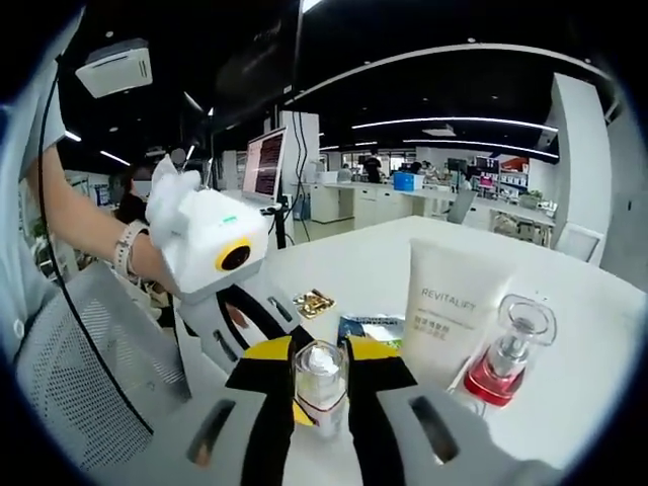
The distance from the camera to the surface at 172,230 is 4.3 inches.
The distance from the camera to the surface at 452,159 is 172.6 inches.
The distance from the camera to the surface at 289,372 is 2.9 inches.
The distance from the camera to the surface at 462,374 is 3.4 inches.
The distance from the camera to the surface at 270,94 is 17.6 inches.
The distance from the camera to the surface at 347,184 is 140.0 inches.
